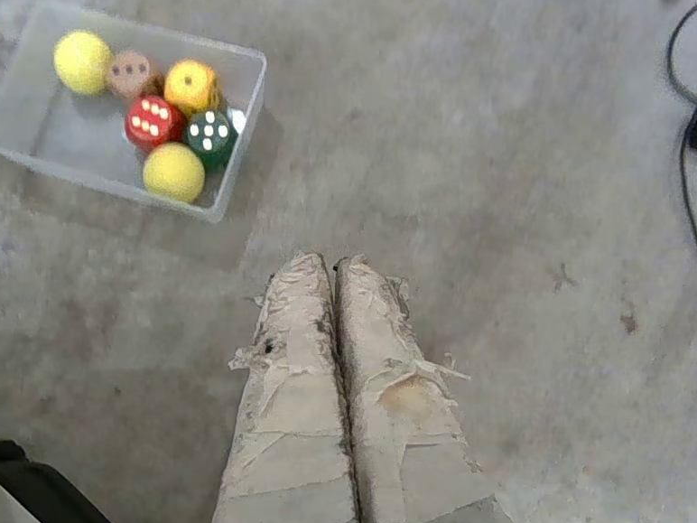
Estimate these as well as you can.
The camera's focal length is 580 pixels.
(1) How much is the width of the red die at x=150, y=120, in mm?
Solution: 61 mm.
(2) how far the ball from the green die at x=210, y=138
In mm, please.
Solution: 167 mm.
